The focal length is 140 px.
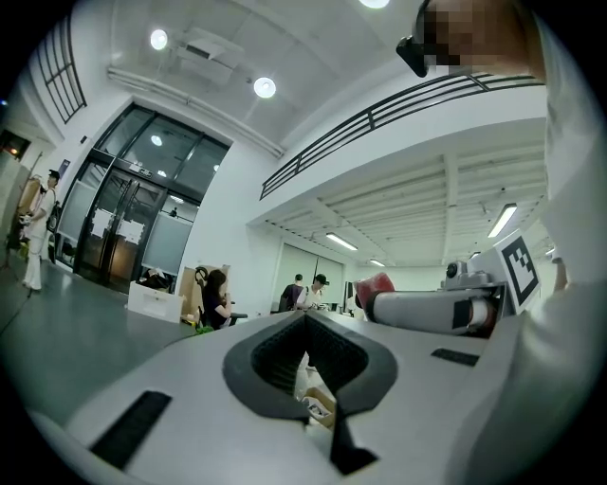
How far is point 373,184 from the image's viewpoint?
1.80 m

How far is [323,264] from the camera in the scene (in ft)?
18.30

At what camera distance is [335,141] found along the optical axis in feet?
6.71

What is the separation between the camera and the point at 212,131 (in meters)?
3.01

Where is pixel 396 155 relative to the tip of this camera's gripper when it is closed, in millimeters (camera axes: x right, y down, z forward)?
(851, -839, 946)

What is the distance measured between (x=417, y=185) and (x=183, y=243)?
4.59 metres

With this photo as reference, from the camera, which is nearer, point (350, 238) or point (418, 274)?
point (350, 238)

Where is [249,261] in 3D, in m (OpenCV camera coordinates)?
(-1.381, 0.540, 3.562)

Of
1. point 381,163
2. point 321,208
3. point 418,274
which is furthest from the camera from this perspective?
point 418,274

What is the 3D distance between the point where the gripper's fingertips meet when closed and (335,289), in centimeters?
629.5

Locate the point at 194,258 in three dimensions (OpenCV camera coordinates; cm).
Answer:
(-239.0, 37.5, 271.0)

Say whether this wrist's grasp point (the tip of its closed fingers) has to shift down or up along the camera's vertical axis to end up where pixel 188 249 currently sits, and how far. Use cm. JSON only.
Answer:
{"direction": "down", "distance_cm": 13.1}

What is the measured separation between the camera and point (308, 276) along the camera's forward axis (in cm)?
498.9

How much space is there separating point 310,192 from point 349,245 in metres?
2.08

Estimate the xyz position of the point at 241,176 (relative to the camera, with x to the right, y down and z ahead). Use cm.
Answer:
(-169.9, -178.6, 356.5)

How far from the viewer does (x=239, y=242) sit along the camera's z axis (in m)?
3.44

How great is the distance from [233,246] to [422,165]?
3.88 m

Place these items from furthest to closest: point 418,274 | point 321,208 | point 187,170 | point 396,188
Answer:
1. point 418,274
2. point 187,170
3. point 321,208
4. point 396,188

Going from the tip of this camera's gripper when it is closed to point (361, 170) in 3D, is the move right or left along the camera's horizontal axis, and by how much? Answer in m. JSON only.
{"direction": "right", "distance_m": 0.607}

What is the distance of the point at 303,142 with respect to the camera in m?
3.29

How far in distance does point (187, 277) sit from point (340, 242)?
11.610 feet

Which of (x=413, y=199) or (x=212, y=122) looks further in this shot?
(x=212, y=122)

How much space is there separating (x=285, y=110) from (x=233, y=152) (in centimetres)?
184.8

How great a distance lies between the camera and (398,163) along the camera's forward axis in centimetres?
113.0

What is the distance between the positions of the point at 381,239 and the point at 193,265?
181.73 inches

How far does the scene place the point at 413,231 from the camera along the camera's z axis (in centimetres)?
273.5

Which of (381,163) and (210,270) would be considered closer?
(381,163)
